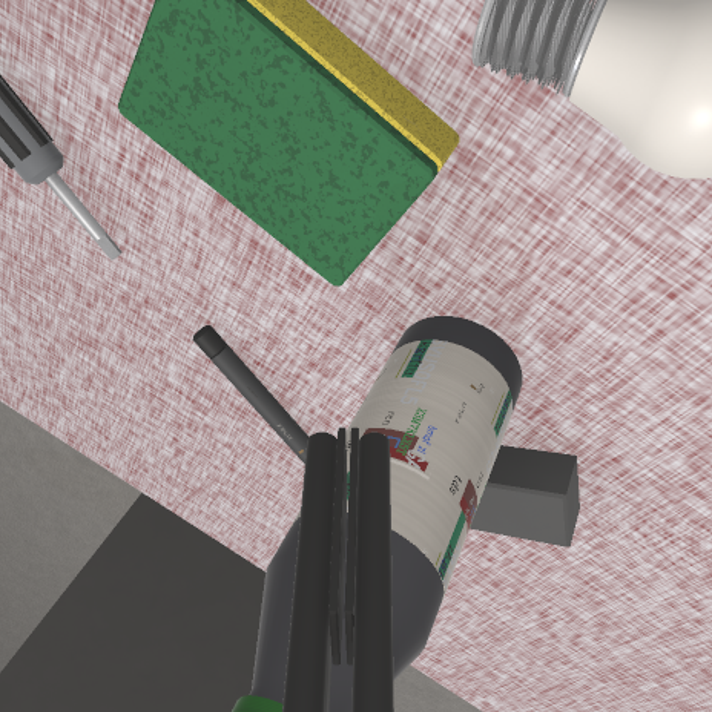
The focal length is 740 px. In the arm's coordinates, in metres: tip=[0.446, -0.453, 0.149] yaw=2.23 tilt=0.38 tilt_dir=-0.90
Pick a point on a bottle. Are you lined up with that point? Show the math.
Bottle: pixel (435, 499)
Spot straight below the gripper: (503, 180)
Gap right in the image ≈ 0.009 m (measured parallel to the ground, though from here the point appears left of the landing spot)
Gap up in the image ≈ -0.064 m
Image right, in the arm's axes = (cos(yaw), sin(yaw)) = (cos(2.23), sin(2.23)) = (-0.612, 0.790)
Image up, in the arm's axes = (-sin(yaw), cos(yaw)) = (-0.790, -0.612)
Move = gap right × image right + gap up × image up = 0.009 × (-0.612, 0.790) + (-0.064) × (-0.790, -0.612) = (0.045, 0.046) m
New position = tip + move = (0.446, -0.453) + (0.045, 0.046) = (0.491, -0.407) m
Length of the move = √(0.045² + 0.046²) = 0.064 m
Lined up (within 0.02 m)? 0.064 ≥ 0.02, so no
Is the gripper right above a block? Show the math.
Block: pixel (531, 496)
Spot straight below the gripper: (503, 180)
Gap right in the image ≈ 0.034 m
Gap up in the image ≈ -0.118 m
Image right, in the arm's axes = (cos(yaw), sin(yaw)) = (cos(2.23), sin(2.23)) = (-0.612, 0.790)
Image up, in the arm's axes = (-sin(yaw), cos(yaw)) = (-0.790, -0.612)
Move = gap right × image right + gap up × image up = 0.034 × (-0.612, 0.790) + (-0.118) × (-0.790, -0.612) = (0.072, 0.099) m
New position = tip + move = (0.446, -0.453) + (0.072, 0.099) = (0.518, -0.354) m
Length of the move = √(0.072² + 0.099²) = 0.122 m
Lined up (within 0.02 m)? 0.122 ≥ 0.02, so no
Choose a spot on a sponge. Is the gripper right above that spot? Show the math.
Sponge: pixel (286, 123)
Spot straight below the gripper: (503, 180)
Gap right in the image ≈ -0.061 m
Gap up in the image ≈ 0.019 m
Image right, in the arm's axes = (cos(yaw), sin(yaw)) = (cos(2.23), sin(2.23)) = (-0.612, 0.790)
Image up, in the arm's axes = (-sin(yaw), cos(yaw)) = (-0.790, -0.612)
Move = gap right × image right + gap up × image up = -0.061 × (-0.612, 0.790) + 0.019 × (-0.790, -0.612) = (0.022, -0.060) m
New position = tip + move = (0.446, -0.453) + (0.022, -0.060) = (0.468, -0.513) m
Length of the move = √(0.022² + (-0.060)²) = 0.064 m
Lined up (within 0.02 m)? 0.064 ≥ 0.02, so no
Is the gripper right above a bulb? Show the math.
Bulb: pixel (662, 71)
Spot straight below the gripper: (503, 180)
Gap right in the image ≈ 0.039 m
Gap up in the image ≈ 0.055 m
Image right, in the arm's axes = (cos(yaw), sin(yaw)) = (cos(2.23), sin(2.23)) = (-0.612, 0.790)
Image up, in the arm's axes = (-sin(yaw), cos(yaw)) = (-0.790, -0.612)
Move = gap right × image right + gap up × image up = 0.039 × (-0.612, 0.790) + 0.055 × (-0.790, -0.612) = (-0.067, -0.003) m
New position = tip + move = (0.446, -0.453) + (-0.067, -0.003) = (0.379, -0.456) m
Length of the move = √((-0.067)² + (-0.003)²) = 0.067 m
Lined up (within 0.02 m)? 0.067 ≥ 0.02, so no
